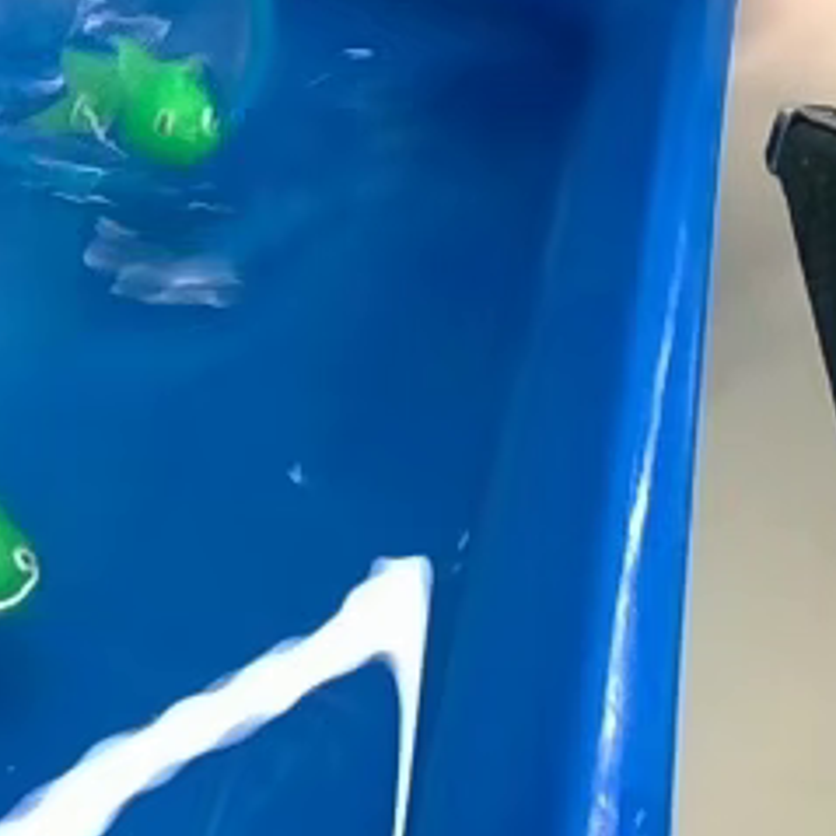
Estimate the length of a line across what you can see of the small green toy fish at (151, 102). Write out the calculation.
True size ≈ 3.3 cm
Edge pixels: (65, 77), (219, 122)
Size in pixels = √((219 − 65)² + (122 − 77)²) = 160 px
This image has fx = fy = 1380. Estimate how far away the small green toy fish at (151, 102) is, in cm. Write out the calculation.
Distance from the camera = focal length × true size ÷ size in pixels = 1380 × 3.3 ÷ 160 = 28.5 cm
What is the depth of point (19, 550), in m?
0.195
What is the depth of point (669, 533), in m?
0.159
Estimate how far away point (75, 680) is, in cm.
19.5
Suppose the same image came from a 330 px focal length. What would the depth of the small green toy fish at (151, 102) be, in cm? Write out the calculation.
Distance from the camera = focal length × true size ÷ size in pixels = 330 × 3.3 ÷ 160 = 6.8 cm
